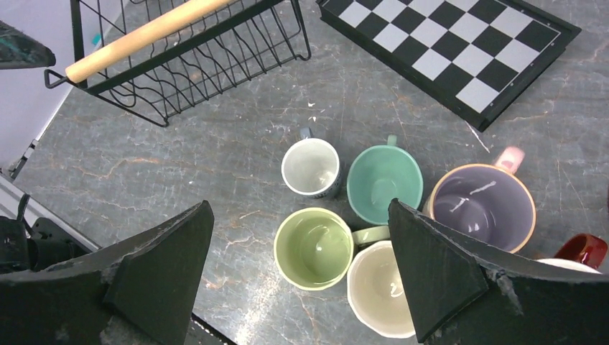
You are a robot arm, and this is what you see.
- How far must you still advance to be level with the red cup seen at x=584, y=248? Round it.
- 2 inches forward.
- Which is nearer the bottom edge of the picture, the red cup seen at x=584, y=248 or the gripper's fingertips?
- The red cup seen at x=584, y=248 is closer to the bottom edge than the gripper's fingertips.
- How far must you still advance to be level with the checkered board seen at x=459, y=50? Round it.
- 12 inches forward.
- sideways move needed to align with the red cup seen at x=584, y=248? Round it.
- I'd say 10 inches right.
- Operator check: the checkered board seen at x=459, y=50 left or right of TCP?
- Going by the photo, right.
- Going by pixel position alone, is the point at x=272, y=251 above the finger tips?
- No.
